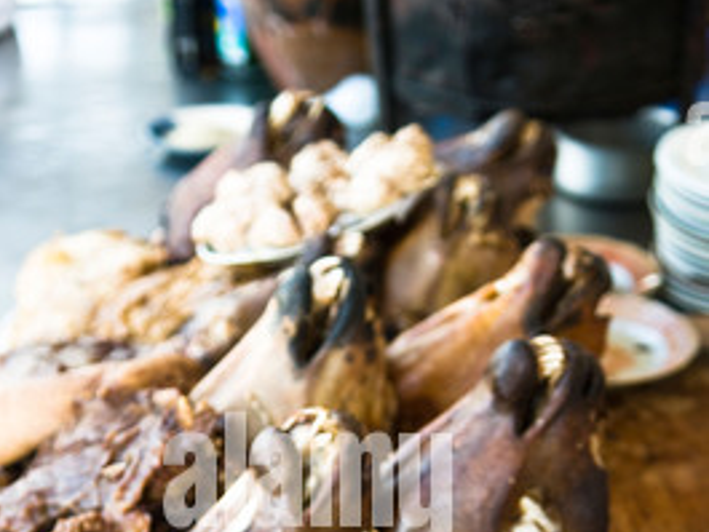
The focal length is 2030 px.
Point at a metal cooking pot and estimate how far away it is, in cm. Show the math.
Pixel: (611, 156)
Edge pixels: (555, 183), (675, 124)
Size in pixels = √((675 - 555)² + (183 - 124)²) = 134 px
Actual size ≈ 15.2 cm
Depth = focal length · actual size / size in pixels = 2030 · 15.2 / 134 = 230.3 cm
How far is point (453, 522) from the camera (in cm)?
112.8
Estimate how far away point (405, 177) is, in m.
1.503
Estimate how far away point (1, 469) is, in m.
1.333
